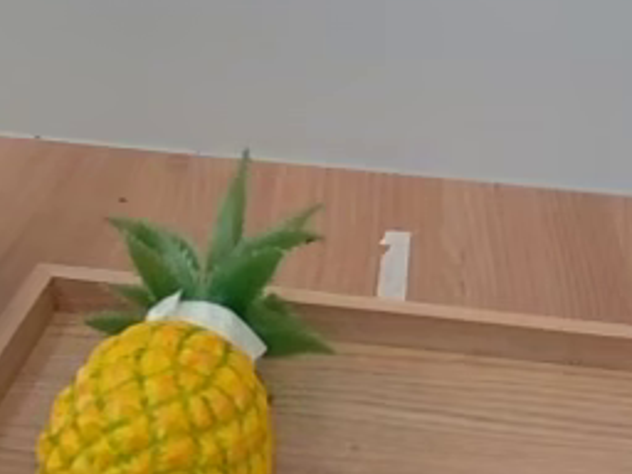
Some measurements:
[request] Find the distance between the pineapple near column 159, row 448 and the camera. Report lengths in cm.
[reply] Around 22 centimeters.
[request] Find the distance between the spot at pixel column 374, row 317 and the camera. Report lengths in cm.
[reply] Around 34 centimeters.
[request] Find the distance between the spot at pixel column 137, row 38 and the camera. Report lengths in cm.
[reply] Around 48 centimeters.
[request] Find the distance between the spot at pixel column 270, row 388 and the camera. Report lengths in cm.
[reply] Around 33 centimeters.
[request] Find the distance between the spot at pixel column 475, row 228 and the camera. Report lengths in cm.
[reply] Around 44 centimeters.
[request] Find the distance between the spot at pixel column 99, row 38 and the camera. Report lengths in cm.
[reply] Around 48 centimeters.
